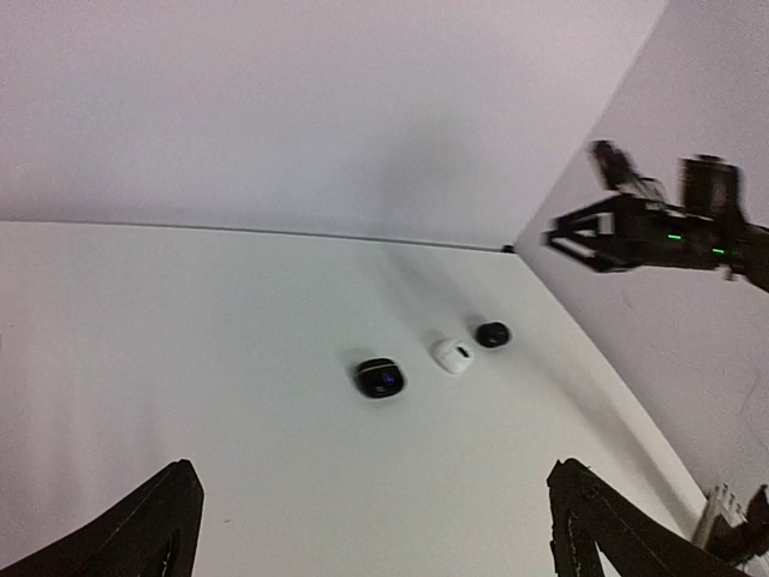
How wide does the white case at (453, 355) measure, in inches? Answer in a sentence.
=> Width-wise, the white case at (453, 355) comes in at 2.0 in.
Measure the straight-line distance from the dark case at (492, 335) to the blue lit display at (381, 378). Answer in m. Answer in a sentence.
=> As the crow flies, the dark case at (492, 335) to the blue lit display at (381, 378) is 0.228 m.
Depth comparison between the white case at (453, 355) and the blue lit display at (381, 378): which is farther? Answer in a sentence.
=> Comparing the white case at (453, 355) with the blue lit display at (381, 378), the object at greater depth is the white case.
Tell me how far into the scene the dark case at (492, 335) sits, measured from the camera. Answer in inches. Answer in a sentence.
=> The z-distance from the camera to the dark case at (492, 335) is 23.0 in.
